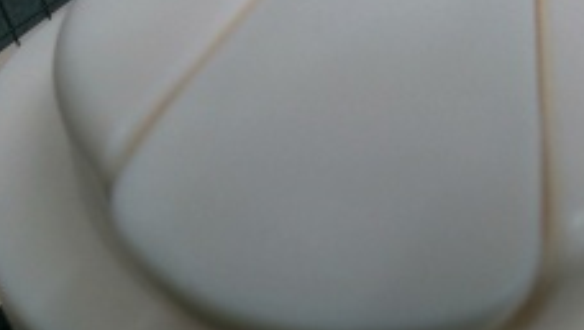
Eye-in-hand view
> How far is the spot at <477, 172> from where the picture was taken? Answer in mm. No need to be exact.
53 millimeters
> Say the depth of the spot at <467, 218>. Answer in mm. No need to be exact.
50 millimeters
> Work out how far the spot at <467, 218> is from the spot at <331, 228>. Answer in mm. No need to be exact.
13 millimeters
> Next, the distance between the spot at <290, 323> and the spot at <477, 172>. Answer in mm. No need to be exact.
23 millimeters
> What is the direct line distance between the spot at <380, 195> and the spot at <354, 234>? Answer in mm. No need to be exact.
5 millimeters
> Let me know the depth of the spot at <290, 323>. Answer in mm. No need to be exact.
47 millimeters
